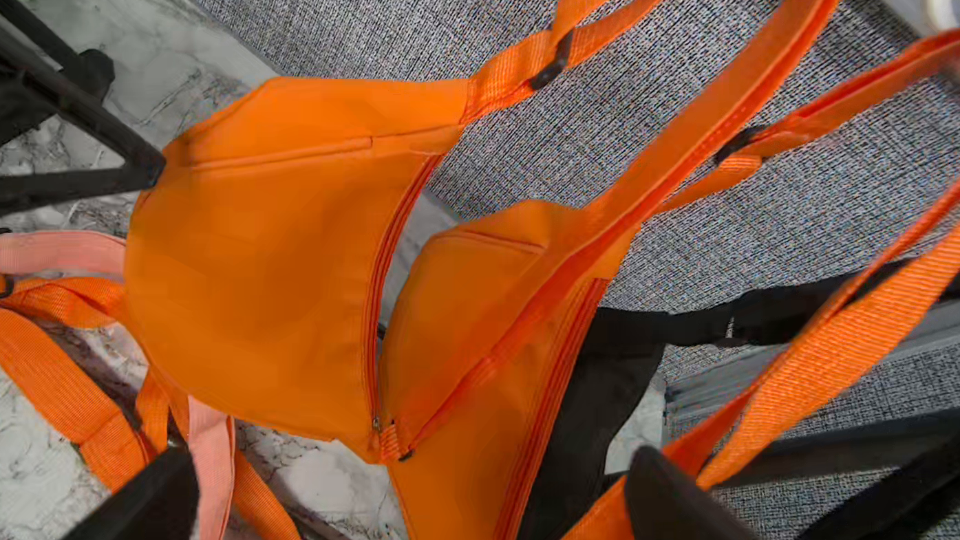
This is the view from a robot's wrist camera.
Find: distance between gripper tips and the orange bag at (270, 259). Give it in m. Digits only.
0.152
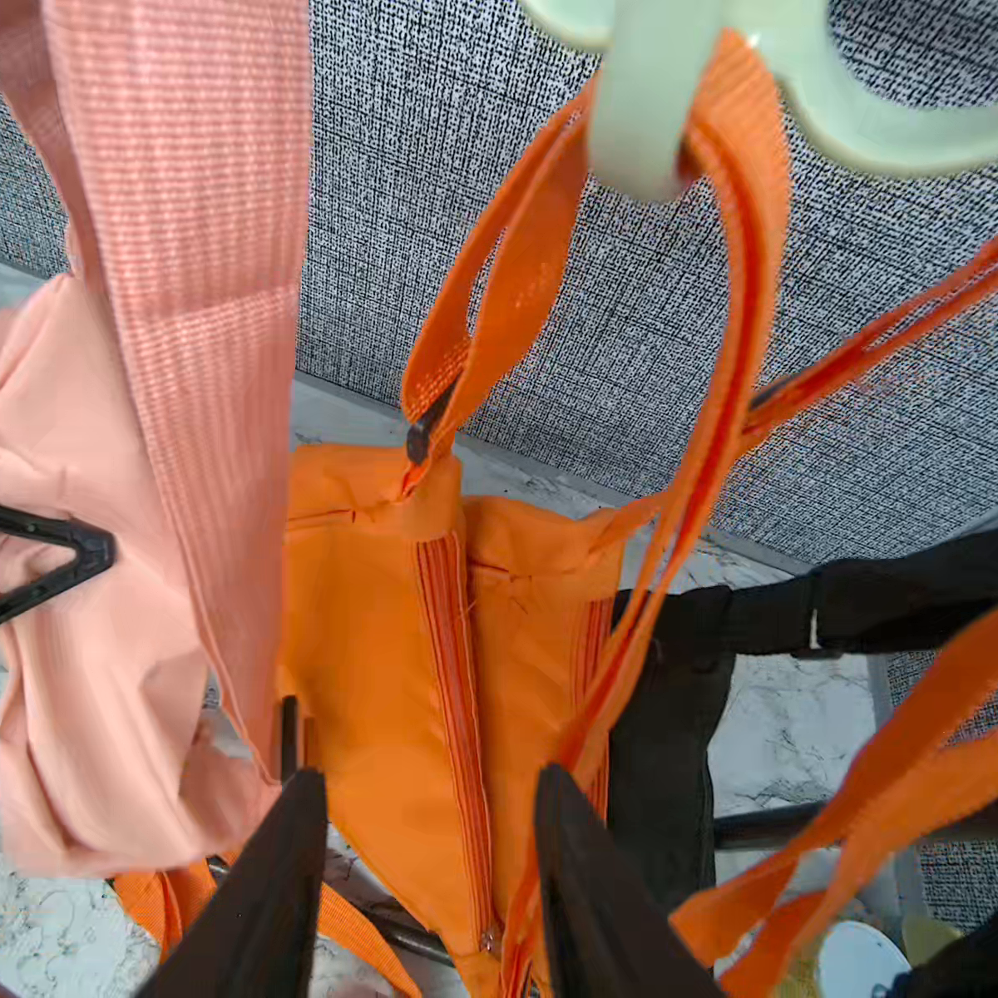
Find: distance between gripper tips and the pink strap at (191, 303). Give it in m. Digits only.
0.092
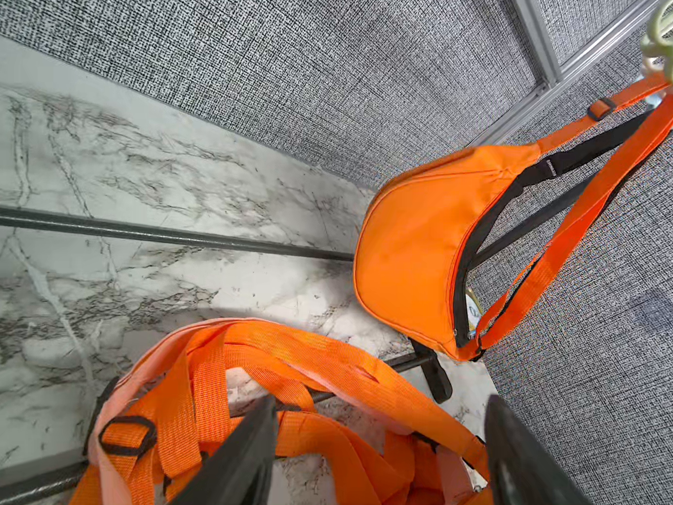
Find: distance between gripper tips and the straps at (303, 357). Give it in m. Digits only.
0.277
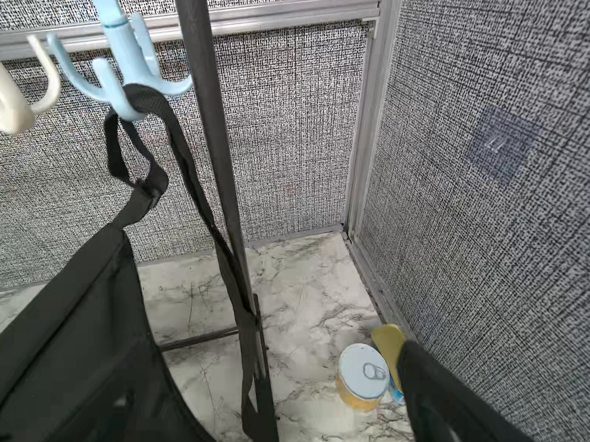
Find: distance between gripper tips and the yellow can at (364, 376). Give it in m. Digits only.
0.379
